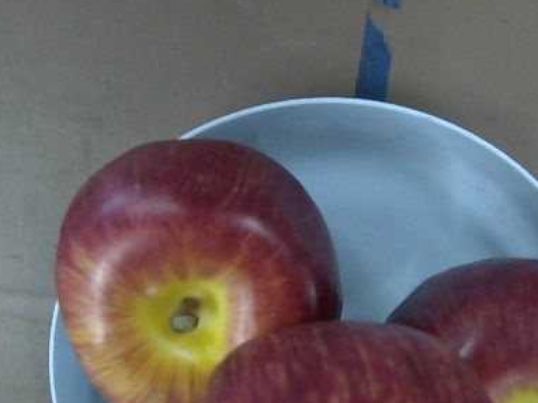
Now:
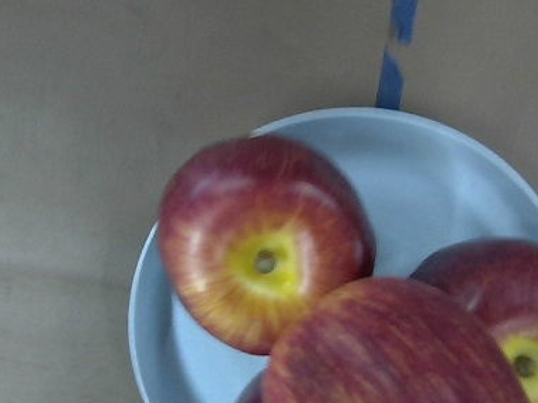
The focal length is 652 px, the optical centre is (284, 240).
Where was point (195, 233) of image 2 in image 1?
[95, 267]
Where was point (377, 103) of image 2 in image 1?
[357, 87]
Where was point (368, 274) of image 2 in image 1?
[328, 318]
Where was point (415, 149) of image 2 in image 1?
[404, 147]
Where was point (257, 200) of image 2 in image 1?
[177, 224]
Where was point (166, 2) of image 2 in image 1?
out of view
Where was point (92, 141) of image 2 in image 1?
[4, 143]
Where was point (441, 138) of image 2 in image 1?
[437, 132]
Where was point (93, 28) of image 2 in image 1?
out of view
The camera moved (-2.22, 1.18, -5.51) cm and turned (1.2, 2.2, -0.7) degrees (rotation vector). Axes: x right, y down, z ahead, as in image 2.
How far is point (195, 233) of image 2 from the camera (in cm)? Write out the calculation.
In image 1: (95, 267)
Lens distortion: small
Without the rotation = (95, 267) rotated by (-1.2, -2.2, 0.7) degrees = (67, 279)
Shift in x = 67 - 195 = -128 px
Pixels from centre = 67 - 284 = -217 px
Depth = (focal length * move right - pixels from centre * move ahead) / shift = (652 * (-2.22) - (-217) * (-5.51)) / (-128) = (-1447.44 - 1195.67) / (-128) = -2643.11 / (-128) = 20.6 cm
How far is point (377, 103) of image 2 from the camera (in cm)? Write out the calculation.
In image 1: (357, 87)
Lens distortion: small
Without the rotation = (357, 87) rotated by (-1.2, -2.2, 0.7) degrees = (333, 103)
Shift in x = 333 - 377 = -44 px
Pixels from centre = 333 - 284 = 49 px
Depth = (focal length * move right - pixels from centre * move ahead) / shift = (652 * (-2.22) - 49 * (-5.51)) / (-44) = (-1447.44 - (-269.99)) / (-44) = -1177.45 / (-44) = 26.8 cm
